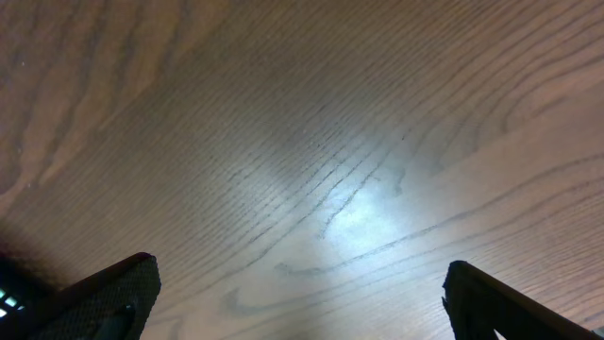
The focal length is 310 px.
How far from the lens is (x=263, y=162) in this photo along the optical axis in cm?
23.3

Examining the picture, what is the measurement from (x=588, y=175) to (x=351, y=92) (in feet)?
0.653

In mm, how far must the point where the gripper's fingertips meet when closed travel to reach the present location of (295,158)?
143

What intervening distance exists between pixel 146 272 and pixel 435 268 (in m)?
0.262

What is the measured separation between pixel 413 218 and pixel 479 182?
5.8cm

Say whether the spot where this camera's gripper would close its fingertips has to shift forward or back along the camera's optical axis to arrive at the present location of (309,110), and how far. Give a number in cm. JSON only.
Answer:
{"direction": "forward", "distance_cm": 12.0}

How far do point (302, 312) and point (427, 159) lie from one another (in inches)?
7.68

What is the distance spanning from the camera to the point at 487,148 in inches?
8.91

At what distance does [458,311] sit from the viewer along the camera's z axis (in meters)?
0.088

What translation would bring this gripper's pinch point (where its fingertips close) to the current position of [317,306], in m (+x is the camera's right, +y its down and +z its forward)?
(0.018, 0.103, 0.210)

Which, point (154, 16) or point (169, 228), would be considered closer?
point (154, 16)

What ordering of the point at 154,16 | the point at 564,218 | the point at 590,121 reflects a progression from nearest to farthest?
1. the point at 154,16
2. the point at 590,121
3. the point at 564,218

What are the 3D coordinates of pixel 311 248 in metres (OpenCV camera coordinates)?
(0.011, 0.071, 0.271)

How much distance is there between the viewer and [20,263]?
28.2 centimetres

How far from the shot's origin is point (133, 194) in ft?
0.810

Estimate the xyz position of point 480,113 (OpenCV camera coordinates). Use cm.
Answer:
(12.8, -3.9, 21.4)

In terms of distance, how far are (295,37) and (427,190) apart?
0.500 feet

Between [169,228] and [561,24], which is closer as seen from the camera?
[561,24]

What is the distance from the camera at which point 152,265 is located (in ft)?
0.321

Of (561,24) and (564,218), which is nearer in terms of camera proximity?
(561,24)

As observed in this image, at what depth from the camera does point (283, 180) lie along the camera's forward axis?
24.0 centimetres

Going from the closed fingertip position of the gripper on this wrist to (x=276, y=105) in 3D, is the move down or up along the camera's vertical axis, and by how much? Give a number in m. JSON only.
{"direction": "up", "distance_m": 0.079}

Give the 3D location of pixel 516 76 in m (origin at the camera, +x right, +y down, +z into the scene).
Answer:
(0.145, -0.061, 0.203)

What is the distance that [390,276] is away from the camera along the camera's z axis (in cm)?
28.5

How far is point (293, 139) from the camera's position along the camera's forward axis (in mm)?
224

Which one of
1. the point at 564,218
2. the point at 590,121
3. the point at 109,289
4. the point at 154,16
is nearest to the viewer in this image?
the point at 109,289

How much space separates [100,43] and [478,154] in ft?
0.897
